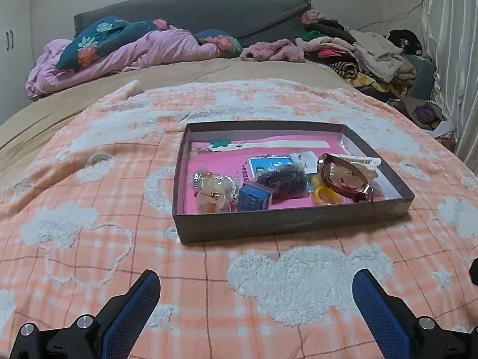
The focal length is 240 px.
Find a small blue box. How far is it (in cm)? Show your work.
Location: (253, 198)
Edge pixels: (238, 196), (270, 196)
Span in the image = 270 - 238 = 32 px
Real span ≈ 3.3 cm
Distance = focal length × real span / span in the image = 240 × 3.3 / 32 = 24.8 cm
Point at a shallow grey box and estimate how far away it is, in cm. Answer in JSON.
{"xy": [286, 227], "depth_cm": 25.0}
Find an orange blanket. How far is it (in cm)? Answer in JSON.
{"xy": [101, 232], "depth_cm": 23.2}
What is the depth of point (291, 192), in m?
0.295
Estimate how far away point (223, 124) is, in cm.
38.9
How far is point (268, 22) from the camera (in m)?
1.572
